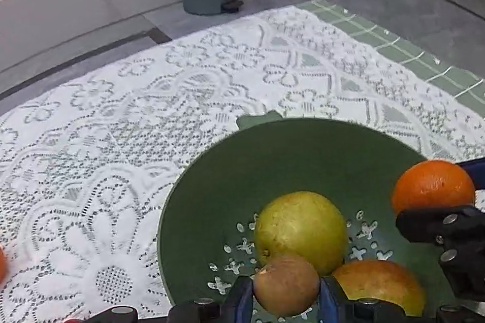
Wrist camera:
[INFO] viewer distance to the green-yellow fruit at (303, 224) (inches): 9.4
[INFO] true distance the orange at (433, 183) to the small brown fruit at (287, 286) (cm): 9.7
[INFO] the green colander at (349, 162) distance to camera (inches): 11.3
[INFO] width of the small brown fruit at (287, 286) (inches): 1.0
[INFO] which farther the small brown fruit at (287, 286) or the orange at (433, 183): orange
